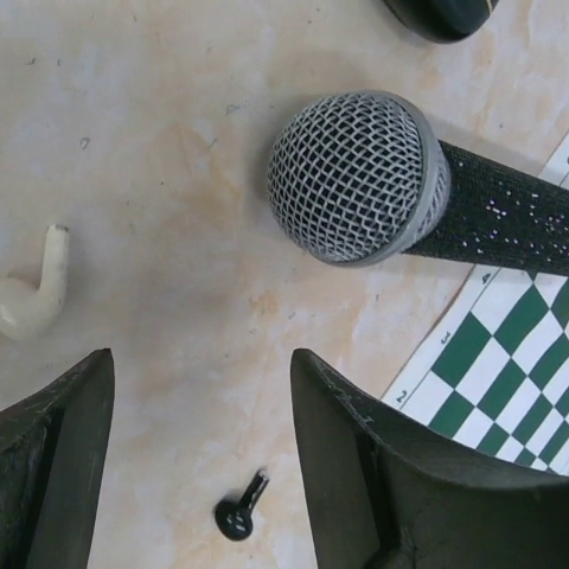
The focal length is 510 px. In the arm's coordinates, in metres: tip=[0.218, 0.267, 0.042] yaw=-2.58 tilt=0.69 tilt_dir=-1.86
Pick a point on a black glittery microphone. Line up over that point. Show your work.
Black glittery microphone: pixel (381, 192)
Going straight down, the gripper lands at: (159, 320)
Offset right in the image ≈ 0.040 m
Offset up in the image ≈ 0.049 m
Image right, in the arm's axes = (cos(yaw), sin(yaw)) = (cos(-2.58), sin(-2.58)) = (-0.846, -0.533)
Image up, in the arm's axes = (-sin(yaw), cos(yaw)) = (0.533, -0.846)
Move = offset right × image right + offset up × image up = 0.040 × (-0.846, -0.533) + 0.049 × (0.533, -0.846) = (-0.008, -0.063) m
New position = tip + move = (0.218, 0.267) + (-0.008, -0.063) = (0.210, 0.204) m
Length of the move = √((-0.008)² + (-0.063)²) = 0.064 m
Lined up already (within 0.02 m)? 0.064 ≥ 0.02, so no
